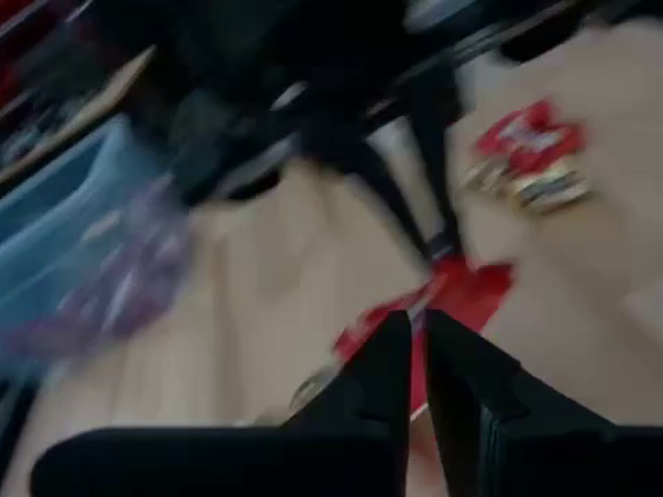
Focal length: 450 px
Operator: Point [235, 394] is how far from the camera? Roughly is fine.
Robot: About 351 mm.
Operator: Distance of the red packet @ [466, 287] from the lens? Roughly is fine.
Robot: About 171 mm.
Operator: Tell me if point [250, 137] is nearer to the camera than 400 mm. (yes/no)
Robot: Yes.
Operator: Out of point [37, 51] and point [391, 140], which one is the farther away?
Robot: Point [37, 51].
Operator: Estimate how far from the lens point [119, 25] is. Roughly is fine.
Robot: About 3004 mm.
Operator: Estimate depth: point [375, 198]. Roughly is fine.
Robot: About 174 mm.
